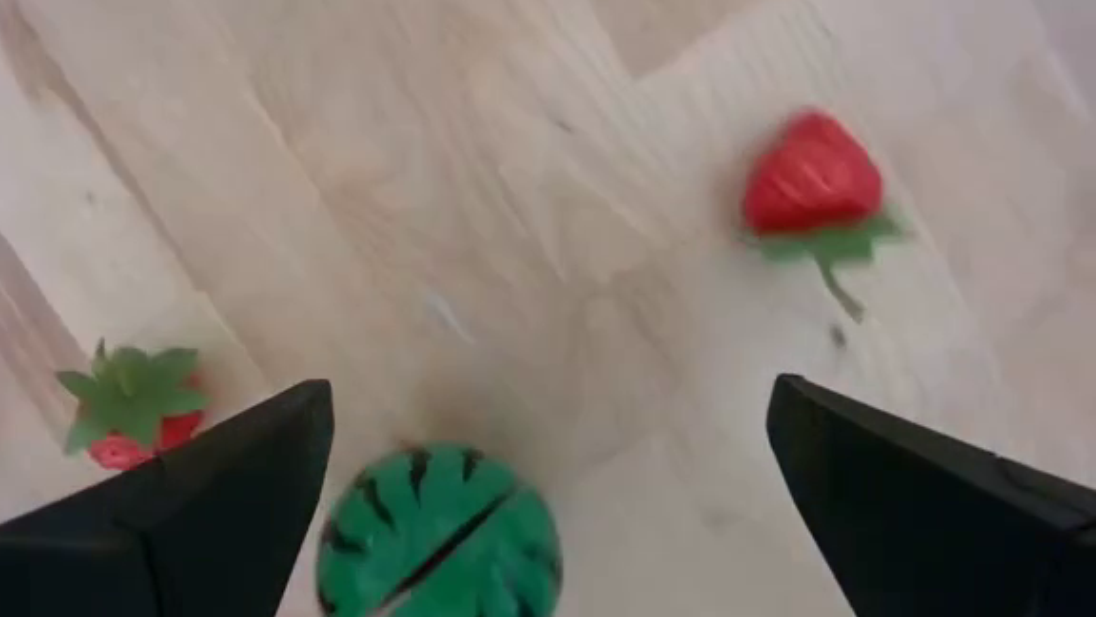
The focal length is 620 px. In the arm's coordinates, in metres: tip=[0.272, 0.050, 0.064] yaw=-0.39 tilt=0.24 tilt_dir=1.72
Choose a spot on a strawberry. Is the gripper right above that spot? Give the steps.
Strawberry: at (815, 181)
Going straight down, the gripper lands at: (556, 324)
Gap right in the image ≈ 0.062 m
Gap up in the image ≈ 0.041 m
Image right, in the arm's axes = (cos(yaw), sin(yaw)) = (cos(-0.39), sin(-0.39)) = (0.925, -0.380)
Image up, in the arm's axes = (-sin(yaw), cos(yaw)) = (0.380, 0.925)
Move = gap right × image right + gap up × image up = 0.062 × (0.925, -0.380) + 0.041 × (0.380, 0.925) = (0.073, 0.014) m
New position = tip + move = (0.272, 0.050) + (0.073, 0.014) = (0.345, 0.064) m
Length of the move = √(0.073² + 0.014²) = 0.074 m
Lined up (within 0.02 m)? 0.074 ≥ 0.02, so no
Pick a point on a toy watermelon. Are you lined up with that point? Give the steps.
Toy watermelon: at (438, 553)
Going straight down, the gripper lands at: (556, 324)
Gap right in the image ≈ -0.023 m
Gap up in the image ≈ -0.041 m
Image right, in the arm's axes = (cos(yaw), sin(yaw)) = (cos(-0.39), sin(-0.39)) = (0.925, -0.380)
Image up, in the arm's axes = (-sin(yaw), cos(yaw)) = (0.380, 0.925)
Move = gap right × image right + gap up × image up = -0.023 × (0.925, -0.380) + (-0.041) × (0.380, 0.925) = (-0.037, -0.029) m
New position = tip + move = (0.272, 0.050) + (-0.037, -0.029) = (0.235, 0.021) m
Length of the move = √((-0.037)² + (-0.029)²) = 0.047 m
Lined up (within 0.02 m)? 0.047 ≥ 0.02, so no
